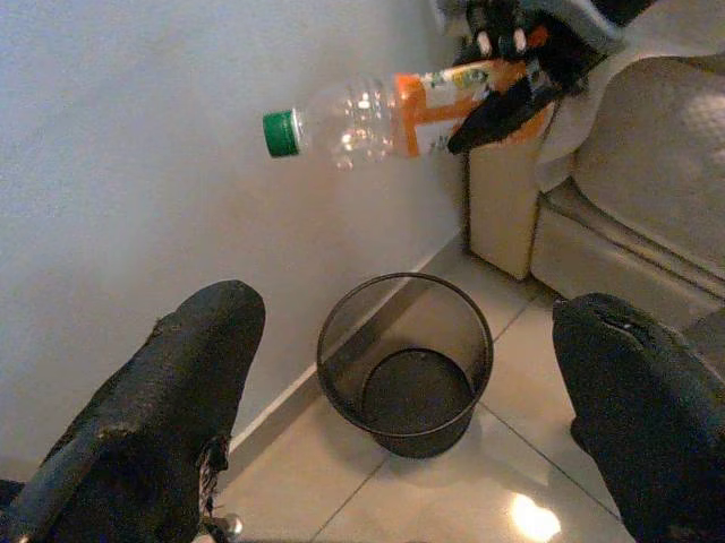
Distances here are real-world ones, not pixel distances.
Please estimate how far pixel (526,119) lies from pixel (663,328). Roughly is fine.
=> About 24cm apart.
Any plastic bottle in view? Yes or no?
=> Yes
